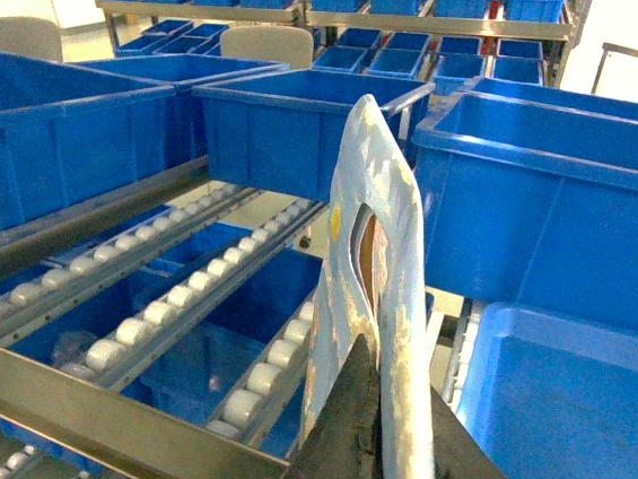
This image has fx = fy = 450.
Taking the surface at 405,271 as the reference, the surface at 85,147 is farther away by 22.1 inches.
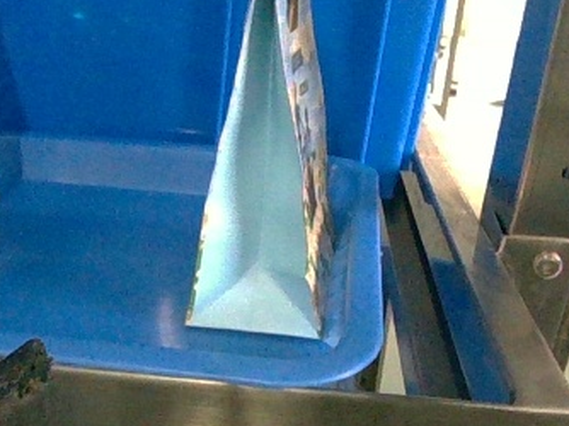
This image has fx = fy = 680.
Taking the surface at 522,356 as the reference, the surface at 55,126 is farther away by 8.4 inches.
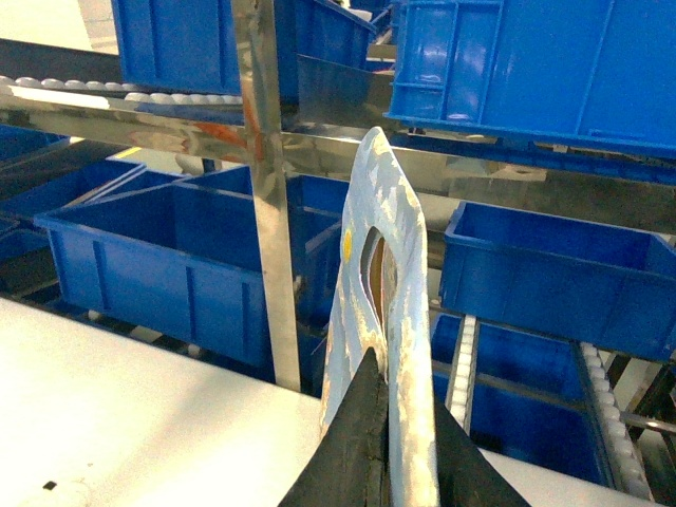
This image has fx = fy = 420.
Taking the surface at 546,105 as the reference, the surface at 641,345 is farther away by 18.9 inches.
